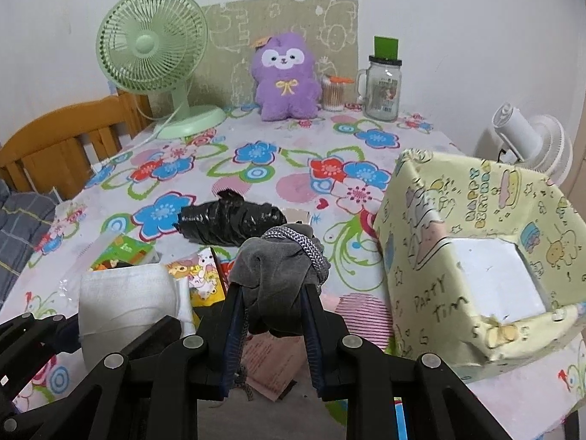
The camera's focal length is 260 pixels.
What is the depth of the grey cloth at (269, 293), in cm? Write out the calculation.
Real span ~ 4.8 cm
Opposite edges: (253, 333), (292, 240)
Span in pixels = sqrt((292 - 253)**2 + (333 - 240)**2) = 101 px
Distance = focal length * real span / span in pixels = 260 * 4.8 / 101 = 12.4 cm
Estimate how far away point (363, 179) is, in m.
0.333
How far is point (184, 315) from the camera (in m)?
0.137
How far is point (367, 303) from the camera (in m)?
0.197
